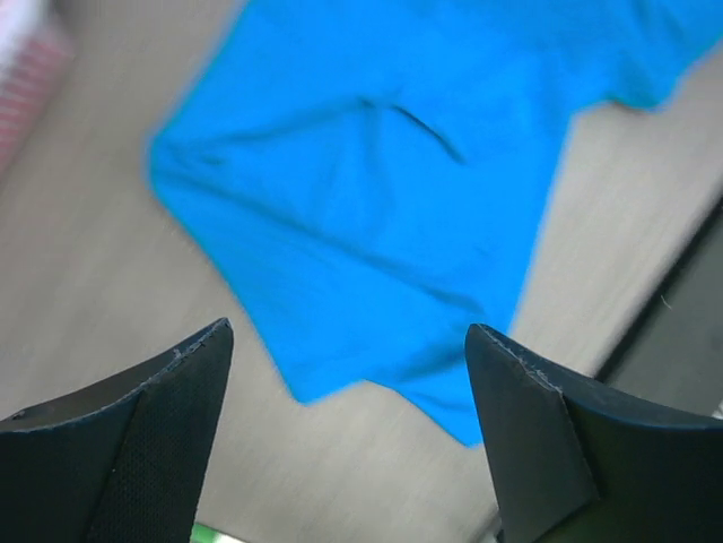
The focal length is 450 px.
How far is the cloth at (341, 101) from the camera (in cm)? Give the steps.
Real size: about 28.6 cm
Opposite edges: (228, 34), (540, 219)
Apparent size = sqrt((540 - 228)^2 + (219 - 34)^2) = 363 px
Depth = focal length * real size / apparent size = 450 * 28.6 / 363 = 35.5 cm
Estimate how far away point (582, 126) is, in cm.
36.3
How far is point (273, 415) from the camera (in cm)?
37.0
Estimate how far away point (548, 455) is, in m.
0.088
